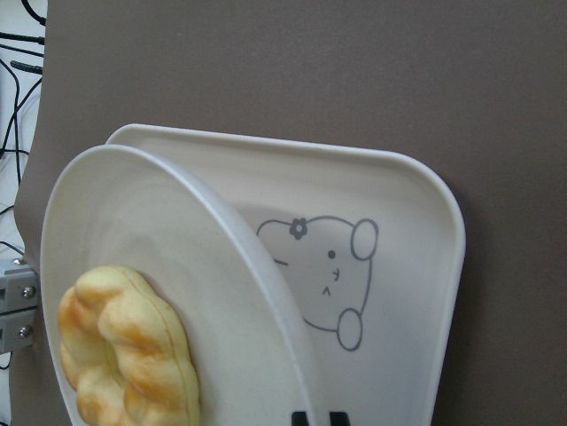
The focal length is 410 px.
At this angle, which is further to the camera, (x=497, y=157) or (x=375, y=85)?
(x=375, y=85)

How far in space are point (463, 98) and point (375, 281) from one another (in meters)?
0.084

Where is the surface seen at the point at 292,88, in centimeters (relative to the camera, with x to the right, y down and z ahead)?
(0.4, -6.1, 20.2)

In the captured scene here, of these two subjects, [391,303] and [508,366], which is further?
[391,303]

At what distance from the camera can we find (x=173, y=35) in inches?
9.72

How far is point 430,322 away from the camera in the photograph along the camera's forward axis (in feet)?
0.551

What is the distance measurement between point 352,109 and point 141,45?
0.515 feet

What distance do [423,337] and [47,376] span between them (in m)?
0.313

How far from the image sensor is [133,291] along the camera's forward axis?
195 mm

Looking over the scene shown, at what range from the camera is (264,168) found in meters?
0.212

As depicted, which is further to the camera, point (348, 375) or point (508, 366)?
point (348, 375)

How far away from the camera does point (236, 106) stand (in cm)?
22.1

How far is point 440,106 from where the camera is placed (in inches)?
6.49

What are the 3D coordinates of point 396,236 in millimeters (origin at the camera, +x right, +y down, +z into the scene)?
(48, 11, 175)

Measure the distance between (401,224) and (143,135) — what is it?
0.556 feet

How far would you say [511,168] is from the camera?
15.1cm

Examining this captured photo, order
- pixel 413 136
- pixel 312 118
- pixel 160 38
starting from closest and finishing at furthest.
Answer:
1. pixel 413 136
2. pixel 312 118
3. pixel 160 38

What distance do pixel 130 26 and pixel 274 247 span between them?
17.9 centimetres

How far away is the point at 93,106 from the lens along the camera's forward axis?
0.291m

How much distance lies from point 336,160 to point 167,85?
12.5cm

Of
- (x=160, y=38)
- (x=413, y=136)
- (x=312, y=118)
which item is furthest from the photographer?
(x=160, y=38)

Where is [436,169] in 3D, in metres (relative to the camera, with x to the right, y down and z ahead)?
(0.061, -0.017, 0.166)

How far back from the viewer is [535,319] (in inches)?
5.81
